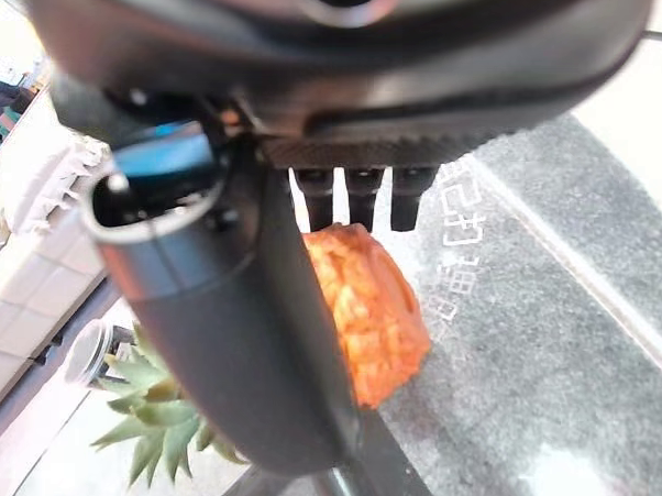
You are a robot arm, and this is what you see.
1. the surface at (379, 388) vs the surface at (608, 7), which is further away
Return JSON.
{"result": "surface at (379, 388)"}
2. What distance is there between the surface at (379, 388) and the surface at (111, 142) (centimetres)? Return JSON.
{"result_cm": 10.0}
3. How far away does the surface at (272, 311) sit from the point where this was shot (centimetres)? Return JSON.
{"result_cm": 5.4}
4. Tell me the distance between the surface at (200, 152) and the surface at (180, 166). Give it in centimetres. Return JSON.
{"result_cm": 0.4}
